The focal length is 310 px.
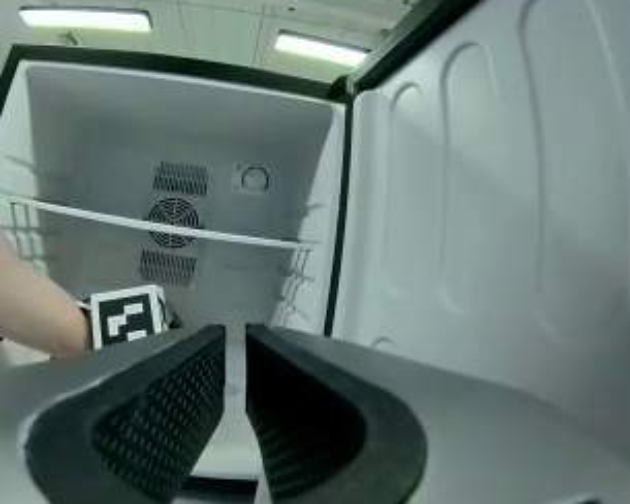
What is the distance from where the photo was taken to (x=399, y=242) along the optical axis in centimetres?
21.9

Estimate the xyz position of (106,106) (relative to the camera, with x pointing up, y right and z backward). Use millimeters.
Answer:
(181, -266, -312)

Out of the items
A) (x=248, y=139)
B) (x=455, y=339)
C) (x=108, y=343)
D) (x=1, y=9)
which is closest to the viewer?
(x=455, y=339)

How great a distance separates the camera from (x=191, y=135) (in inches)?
16.57

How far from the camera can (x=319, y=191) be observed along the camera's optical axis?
350 millimetres

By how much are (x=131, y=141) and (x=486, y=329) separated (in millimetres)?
505

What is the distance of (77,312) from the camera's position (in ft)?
0.795

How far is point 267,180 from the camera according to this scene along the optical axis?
50.0 centimetres

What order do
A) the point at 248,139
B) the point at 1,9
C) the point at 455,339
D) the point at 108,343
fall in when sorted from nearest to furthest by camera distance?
the point at 455,339
the point at 108,343
the point at 248,139
the point at 1,9

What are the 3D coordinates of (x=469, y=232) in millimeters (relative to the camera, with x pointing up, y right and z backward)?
(8, 81, -163)

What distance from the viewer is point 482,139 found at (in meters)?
0.153

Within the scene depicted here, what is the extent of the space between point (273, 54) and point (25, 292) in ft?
10.406

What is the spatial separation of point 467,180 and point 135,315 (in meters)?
0.282

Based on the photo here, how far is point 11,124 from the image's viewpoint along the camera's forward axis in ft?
0.705

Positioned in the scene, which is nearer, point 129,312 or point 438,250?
point 438,250

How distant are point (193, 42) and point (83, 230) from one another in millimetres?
2924

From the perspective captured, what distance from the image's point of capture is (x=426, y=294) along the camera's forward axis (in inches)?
7.52

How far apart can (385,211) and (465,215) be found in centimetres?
7.6

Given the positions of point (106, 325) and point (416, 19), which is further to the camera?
point (106, 325)

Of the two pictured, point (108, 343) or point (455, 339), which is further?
point (108, 343)

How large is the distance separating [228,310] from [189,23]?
2808 millimetres

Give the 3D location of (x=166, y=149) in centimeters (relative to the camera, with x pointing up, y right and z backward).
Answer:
(16.0, -23.7, -44.4)

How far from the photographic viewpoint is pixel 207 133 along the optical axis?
0.412m
